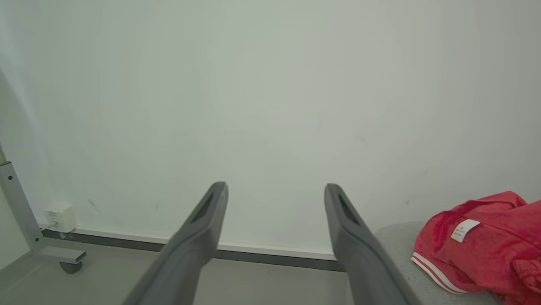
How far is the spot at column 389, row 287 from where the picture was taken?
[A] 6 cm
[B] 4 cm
[A]

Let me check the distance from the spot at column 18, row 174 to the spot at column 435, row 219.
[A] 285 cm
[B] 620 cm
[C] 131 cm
[C]

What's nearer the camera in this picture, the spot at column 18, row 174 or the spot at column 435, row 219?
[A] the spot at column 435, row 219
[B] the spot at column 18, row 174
[A]

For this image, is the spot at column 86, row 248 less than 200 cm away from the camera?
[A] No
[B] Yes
[B]

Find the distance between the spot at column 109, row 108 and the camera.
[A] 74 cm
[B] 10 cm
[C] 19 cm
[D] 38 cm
[A]

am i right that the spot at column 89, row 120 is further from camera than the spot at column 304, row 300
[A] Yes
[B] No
[A]

